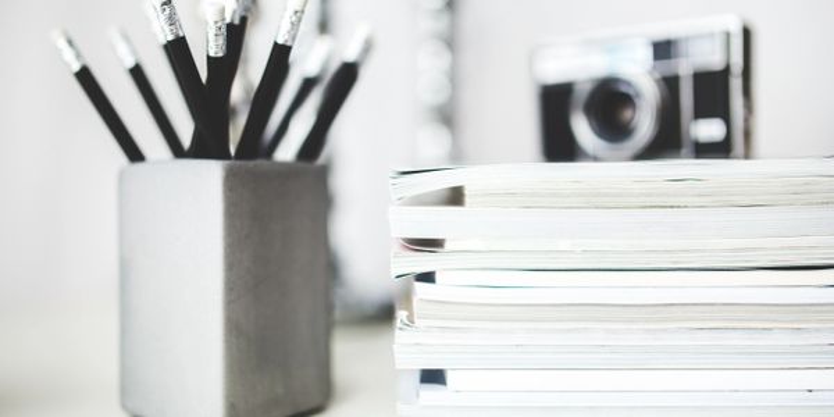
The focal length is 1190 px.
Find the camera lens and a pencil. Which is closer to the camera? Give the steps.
Camera lens: at (616, 114), depth ≈ 63.0 cm
Pencil: at (335, 96), depth ≈ 47.9 cm
Comparison: 47.9 < 63.0
Answer: pencil
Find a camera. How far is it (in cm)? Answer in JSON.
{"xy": [648, 93], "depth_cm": 60.3}
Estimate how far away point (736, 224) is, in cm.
42.3
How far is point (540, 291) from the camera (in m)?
0.43
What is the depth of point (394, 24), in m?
0.71
